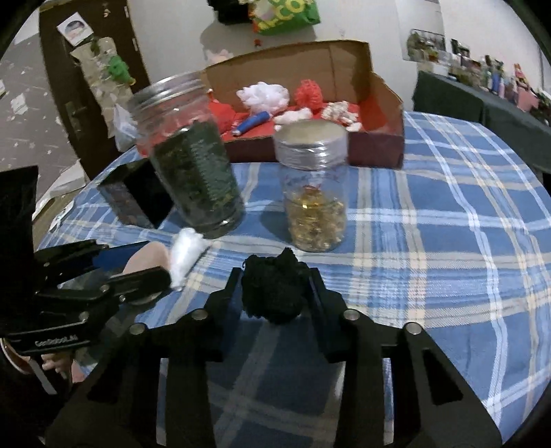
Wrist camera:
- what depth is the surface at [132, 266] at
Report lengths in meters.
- 0.141 meters
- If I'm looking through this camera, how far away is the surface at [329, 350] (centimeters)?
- 6.3 centimeters
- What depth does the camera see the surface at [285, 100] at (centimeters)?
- 36.0 centimeters
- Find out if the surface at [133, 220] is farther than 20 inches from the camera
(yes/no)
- no
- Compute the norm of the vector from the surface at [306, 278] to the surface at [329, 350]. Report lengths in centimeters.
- 4.8 centimeters
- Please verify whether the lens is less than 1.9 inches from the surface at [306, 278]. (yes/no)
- no
